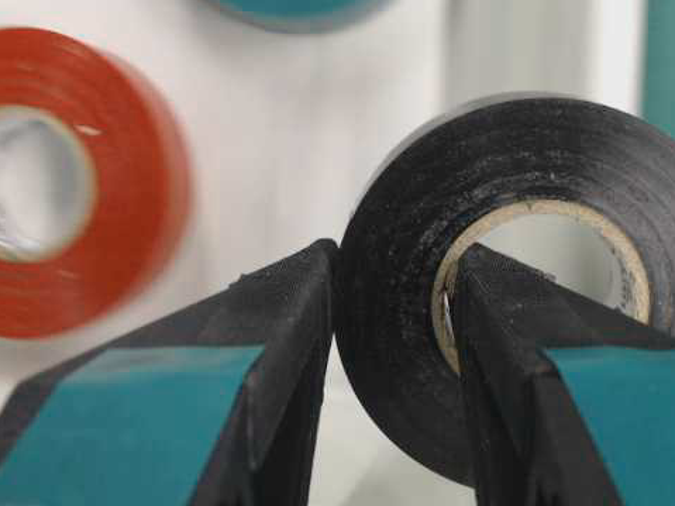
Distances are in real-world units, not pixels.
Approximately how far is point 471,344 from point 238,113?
119 mm

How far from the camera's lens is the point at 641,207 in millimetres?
133

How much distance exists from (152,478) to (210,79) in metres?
0.165

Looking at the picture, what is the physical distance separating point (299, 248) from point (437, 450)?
3.66 inches

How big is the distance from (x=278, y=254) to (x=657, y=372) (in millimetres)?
149

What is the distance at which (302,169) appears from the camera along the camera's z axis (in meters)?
0.226

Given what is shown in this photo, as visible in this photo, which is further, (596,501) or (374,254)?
(374,254)

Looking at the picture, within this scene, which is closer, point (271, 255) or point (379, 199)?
point (379, 199)

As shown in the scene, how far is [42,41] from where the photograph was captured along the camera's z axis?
0.697ft

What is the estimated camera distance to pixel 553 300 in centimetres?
11.6

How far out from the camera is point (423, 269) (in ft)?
0.454

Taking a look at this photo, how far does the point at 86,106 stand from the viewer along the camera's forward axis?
0.695ft

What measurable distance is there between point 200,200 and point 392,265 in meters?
0.101

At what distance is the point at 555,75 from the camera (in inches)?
7.81

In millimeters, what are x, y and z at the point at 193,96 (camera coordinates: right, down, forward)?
(-36, -40, 228)

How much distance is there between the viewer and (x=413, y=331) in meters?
0.140

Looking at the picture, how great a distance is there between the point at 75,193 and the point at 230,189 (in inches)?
1.60

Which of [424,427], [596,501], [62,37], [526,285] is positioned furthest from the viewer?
[62,37]

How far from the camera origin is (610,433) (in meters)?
0.078

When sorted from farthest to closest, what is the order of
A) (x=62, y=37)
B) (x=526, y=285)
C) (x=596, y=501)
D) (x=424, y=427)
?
(x=62, y=37), (x=424, y=427), (x=526, y=285), (x=596, y=501)

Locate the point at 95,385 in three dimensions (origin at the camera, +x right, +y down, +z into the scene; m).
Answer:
(-0.024, 0.013, 0.090)

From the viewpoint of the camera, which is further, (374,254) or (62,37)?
(62,37)

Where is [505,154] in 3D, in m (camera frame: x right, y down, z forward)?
(0.025, -0.015, 0.134)
